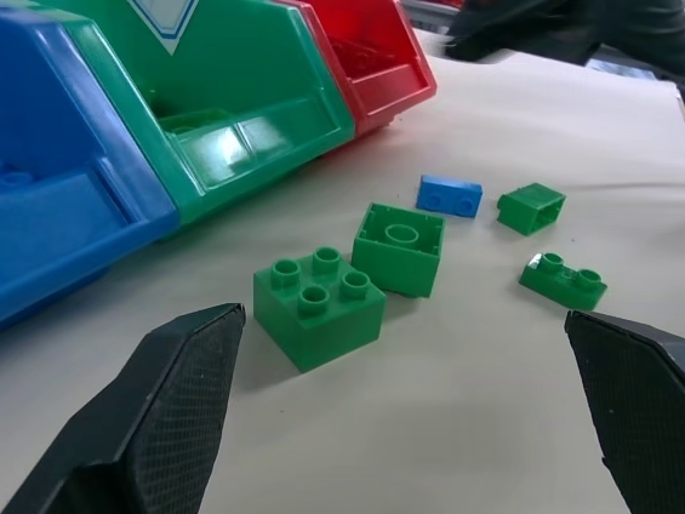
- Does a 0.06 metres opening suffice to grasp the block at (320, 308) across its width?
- yep
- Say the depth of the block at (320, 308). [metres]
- roughly 0.146 metres
